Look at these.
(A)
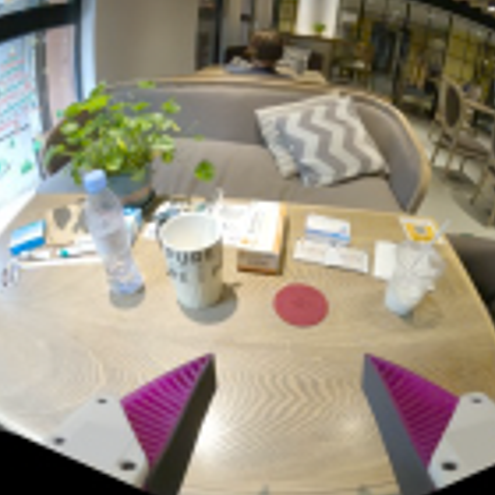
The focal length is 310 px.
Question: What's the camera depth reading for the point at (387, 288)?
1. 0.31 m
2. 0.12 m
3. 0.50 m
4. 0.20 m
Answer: 3.

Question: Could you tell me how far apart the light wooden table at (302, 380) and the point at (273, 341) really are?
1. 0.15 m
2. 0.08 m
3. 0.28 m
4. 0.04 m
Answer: 2.

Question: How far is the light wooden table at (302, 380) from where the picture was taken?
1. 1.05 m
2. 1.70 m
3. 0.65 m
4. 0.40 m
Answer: 4.

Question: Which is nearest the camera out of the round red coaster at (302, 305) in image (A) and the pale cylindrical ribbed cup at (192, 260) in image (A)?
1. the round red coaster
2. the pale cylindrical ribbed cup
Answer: 2.

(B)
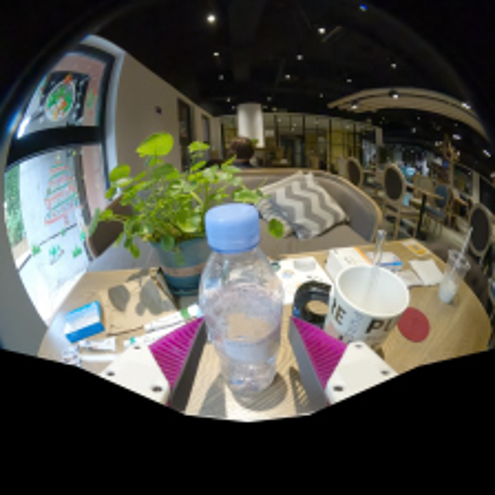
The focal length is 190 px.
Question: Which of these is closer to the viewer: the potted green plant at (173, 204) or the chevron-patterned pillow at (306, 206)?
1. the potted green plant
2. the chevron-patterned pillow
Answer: 1.

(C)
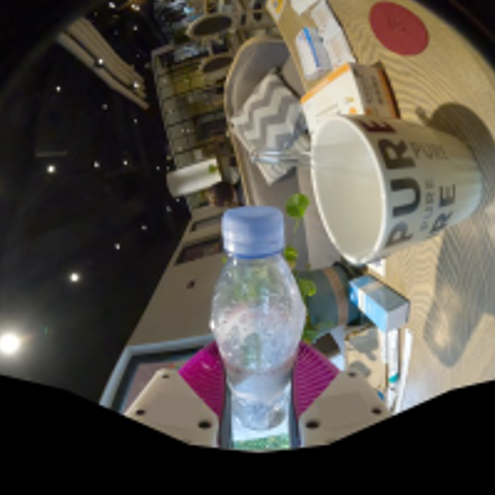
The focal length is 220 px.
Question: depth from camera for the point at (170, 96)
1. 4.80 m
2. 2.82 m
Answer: 1.

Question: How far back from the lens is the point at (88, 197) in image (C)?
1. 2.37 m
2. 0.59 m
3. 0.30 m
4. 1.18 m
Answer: 1.

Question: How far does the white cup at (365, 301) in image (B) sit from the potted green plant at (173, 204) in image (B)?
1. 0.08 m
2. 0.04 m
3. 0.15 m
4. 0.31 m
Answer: 4.

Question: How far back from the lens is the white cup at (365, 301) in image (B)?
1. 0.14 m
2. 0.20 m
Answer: 2.

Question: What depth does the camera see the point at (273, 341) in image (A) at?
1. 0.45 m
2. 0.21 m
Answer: 1.

